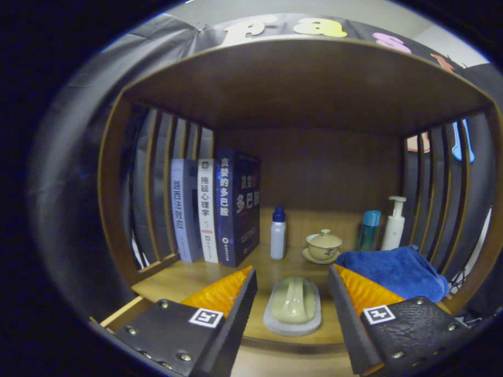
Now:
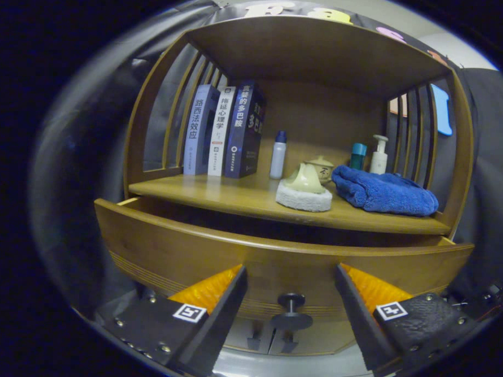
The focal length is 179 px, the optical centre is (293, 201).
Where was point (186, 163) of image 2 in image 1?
[181, 251]
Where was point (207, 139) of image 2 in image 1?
[196, 223]
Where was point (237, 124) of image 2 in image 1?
[222, 212]
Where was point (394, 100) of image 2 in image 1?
[413, 137]
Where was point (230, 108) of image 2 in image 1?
[213, 190]
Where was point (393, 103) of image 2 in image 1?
[411, 140]
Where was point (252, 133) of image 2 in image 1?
[245, 213]
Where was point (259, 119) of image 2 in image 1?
[252, 191]
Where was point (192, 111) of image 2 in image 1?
[172, 196]
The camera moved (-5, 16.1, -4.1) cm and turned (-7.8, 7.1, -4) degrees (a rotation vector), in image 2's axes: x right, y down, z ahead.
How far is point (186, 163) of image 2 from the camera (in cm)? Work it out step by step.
Match in image 1: (181, 251)
Lens distortion: too large to triangulate
Estimated depth ≈ 33.8 cm
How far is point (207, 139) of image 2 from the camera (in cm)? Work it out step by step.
Match in image 1: (196, 223)
Lens distortion: too large to triangulate
Estimated depth ≈ 35.2 cm
